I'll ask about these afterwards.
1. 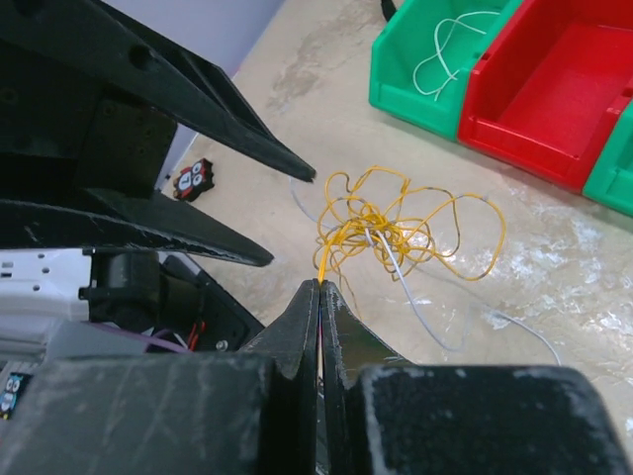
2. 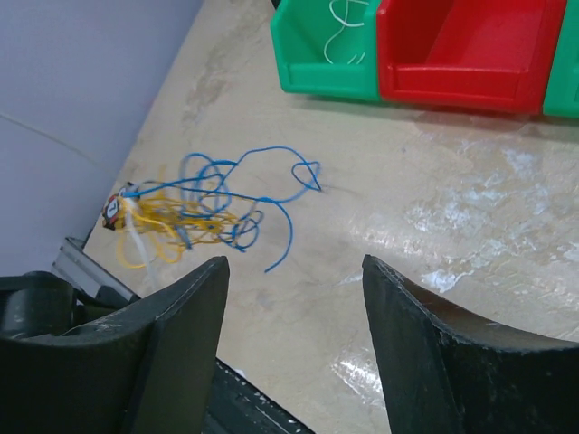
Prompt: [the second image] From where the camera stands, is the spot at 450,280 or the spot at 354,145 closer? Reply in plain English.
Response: The spot at 450,280 is nearer the lens.

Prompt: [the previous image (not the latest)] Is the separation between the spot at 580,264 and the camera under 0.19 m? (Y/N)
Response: N

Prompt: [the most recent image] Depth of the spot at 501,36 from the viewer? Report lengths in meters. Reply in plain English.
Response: Roughly 0.283 m.

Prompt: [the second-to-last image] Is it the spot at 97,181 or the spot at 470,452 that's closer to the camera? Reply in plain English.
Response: The spot at 470,452.

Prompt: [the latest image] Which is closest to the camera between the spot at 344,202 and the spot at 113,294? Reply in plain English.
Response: Closer: the spot at 344,202

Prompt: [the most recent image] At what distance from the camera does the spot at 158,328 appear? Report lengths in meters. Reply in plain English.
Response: 0.076 m, roughly.

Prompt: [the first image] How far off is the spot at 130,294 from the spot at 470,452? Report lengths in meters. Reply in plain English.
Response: About 0.416 m.

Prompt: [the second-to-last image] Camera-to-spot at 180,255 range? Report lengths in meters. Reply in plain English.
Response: About 0.564 m.

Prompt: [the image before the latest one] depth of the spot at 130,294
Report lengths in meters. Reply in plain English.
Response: 0.389 m or so.

